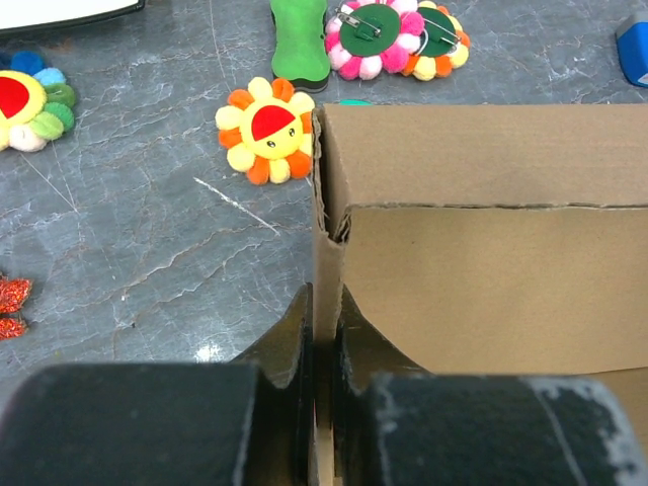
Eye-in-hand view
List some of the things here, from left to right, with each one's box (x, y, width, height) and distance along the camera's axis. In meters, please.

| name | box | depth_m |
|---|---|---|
| plush flower pin | [0, 52, 76, 100] | 0.245 |
| red glitter object | [0, 275, 31, 65] | 0.224 |
| plush flower pin | [216, 77, 99, 108] | 0.249 |
| green eraser | [270, 0, 61, 92] | 0.266 |
| plush flower pin | [325, 0, 99, 80] | 0.271 |
| plush flower pin | [403, 0, 67, 81] | 0.281 |

